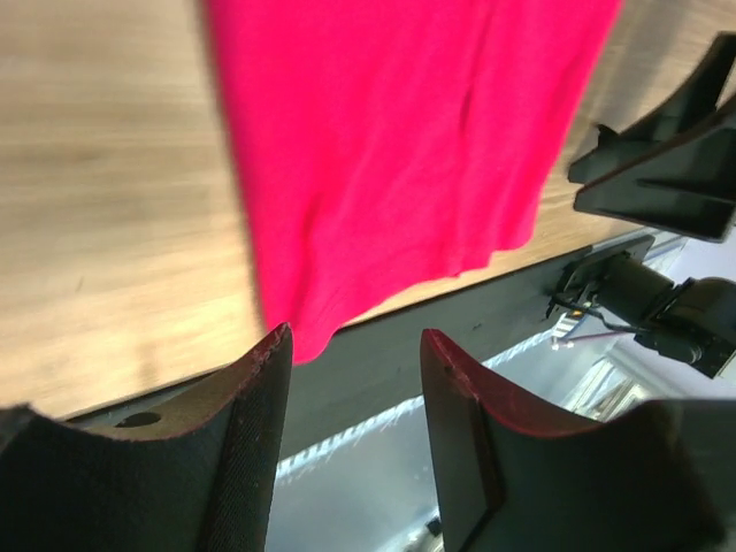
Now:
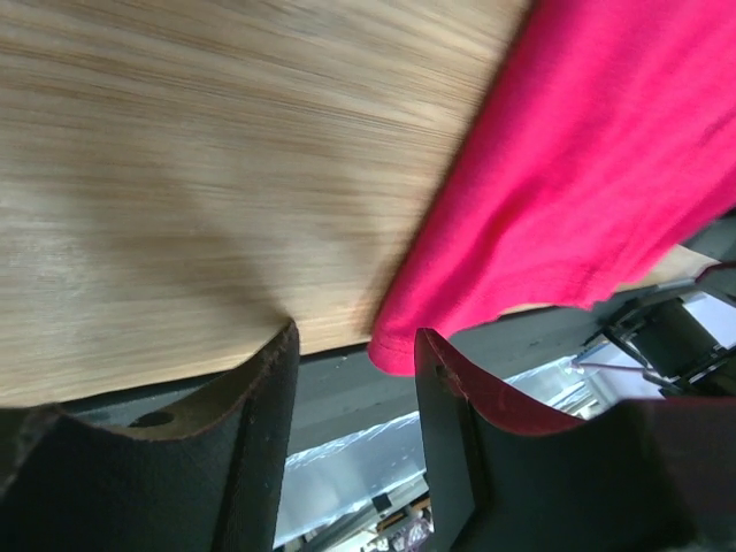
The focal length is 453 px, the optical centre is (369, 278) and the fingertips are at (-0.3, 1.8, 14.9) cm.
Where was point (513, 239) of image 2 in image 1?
[331, 241]
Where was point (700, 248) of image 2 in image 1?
[582, 207]
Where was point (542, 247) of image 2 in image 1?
[377, 240]
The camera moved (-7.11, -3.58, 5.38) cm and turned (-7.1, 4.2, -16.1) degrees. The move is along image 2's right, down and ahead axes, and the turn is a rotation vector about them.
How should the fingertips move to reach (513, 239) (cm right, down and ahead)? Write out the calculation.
In image 1: (331, 241)
Lens distortion: small
Corrected for the turn = (331, 241) rotated by (7.1, -4.2, 16.1) degrees = (317, 170)
Parallax in x = 317 − 513 = -196 px
Pixels from centre = 317 − 369 = -52 px
Depth = (focal length × move right − pixels from centre × move ahead) ÷ parallax = (453 × (-7.11) − (-52) × 5.38) ÷ (-196) = (-3220.83 − (-279.76)) ÷ (-196) = -2941.07 ÷ (-196) = 15.0 cm
Right of the camera = (x − centre x) × depth ÷ focal length = (513 − 369) × 15.0 ÷ 453 = 4.8 cm
Down from the camera = (y − centre y) × depth ÷ focal length = (239 − 278) × 15.0 ÷ 453 = -1.3 cm
Offset = (right, down, depth) − fingertips = (4.8, -1.3, 15.0) − (-0.3, 1.8, 14.9) = (5.1, -3.1, 0.1) cm
If I closed now, would that point be between the fingertips? no
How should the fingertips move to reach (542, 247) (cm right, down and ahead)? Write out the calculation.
In image 1: (377, 240)
Lens distortion: small
Corrected for the turn = (377, 240) rotated by (7.1, -4.2, 16.1) degrees = (362, 182)
Parallax in x = 362 − 542 = -180 px
Pixels from centre = 362 − 369 = -7 px
Depth = (focal length × move right − pixels from centre × move ahead) ÷ parallax = (453 × (-7.11) − (-7) × 5.38) ÷ (-180) = (-3220.83 − (-37.66)) ÷ (-180) = -3183.17 ÷ (-180) = 17.7 cm
Right of the camera = (x − centre x) × depth ÷ focal length = (542 − 369) × 17.7 ÷ 453 = 6.8 cm
Down from the camera = (y − centre y) × depth ÷ focal length = (247 − 278) × 17.7 ÷ 453 = -1.2 cm
Offset = (right, down, depth) − fingertips = (6.8, -1.2, 17.7) − (-0.3, 1.8, 14.9) = (7.1, -3.0, 2.8) cm
If I closed now, would that point be between the fingertips? no
